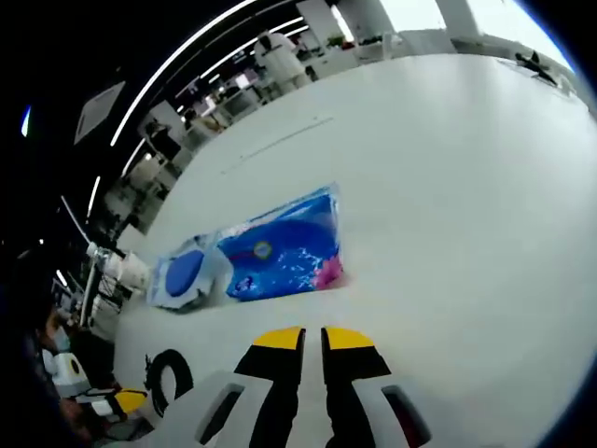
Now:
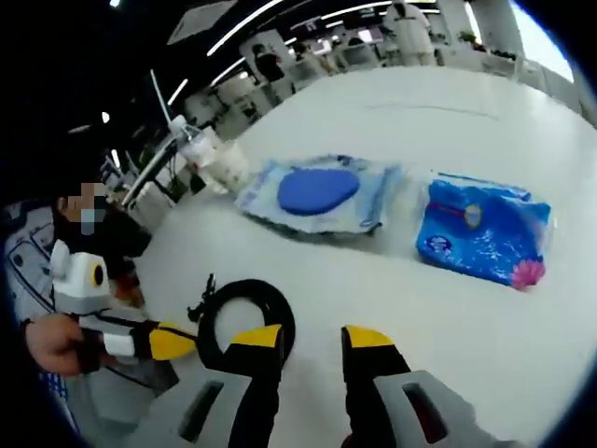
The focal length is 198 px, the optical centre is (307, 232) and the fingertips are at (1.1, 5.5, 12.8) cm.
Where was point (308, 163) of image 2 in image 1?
[179, 251]
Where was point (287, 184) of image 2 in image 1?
[169, 274]
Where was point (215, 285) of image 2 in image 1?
[149, 361]
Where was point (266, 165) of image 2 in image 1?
[158, 262]
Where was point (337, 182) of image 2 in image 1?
[190, 262]
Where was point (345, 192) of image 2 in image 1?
[193, 269]
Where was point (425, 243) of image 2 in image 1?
[234, 288]
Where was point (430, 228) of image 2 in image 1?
[240, 273]
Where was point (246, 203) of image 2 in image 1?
[153, 298]
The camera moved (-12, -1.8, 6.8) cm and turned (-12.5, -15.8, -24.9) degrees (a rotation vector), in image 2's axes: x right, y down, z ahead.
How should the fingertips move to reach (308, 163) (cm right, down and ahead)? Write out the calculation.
In image 1: (179, 251)
Lens distortion: too large to triangulate
Depth ~ 26.8 cm
Right of the camera ~ 0.1 cm
Down from the camera ~ -9.8 cm
Offset = (right, down, depth) - fingertips = (0.1, -9.8, 26.8) - (1.1, 5.5, 12.8) = (-1.0, -15.3, 14.0) cm
Is that point where the fingertips would close? no
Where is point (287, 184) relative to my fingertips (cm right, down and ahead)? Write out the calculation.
In image 1: (169, 274)
Lens distortion: too large to triangulate
Depth ~ 25.1 cm
Right of the camera ~ -2.6 cm
Down from the camera ~ -6.3 cm
Offset = (right, down, depth) - fingertips = (-2.6, -6.3, 25.1) - (1.1, 5.5, 12.8) = (-3.7, -11.8, 12.3) cm
Is that point where the fingertips would close? no
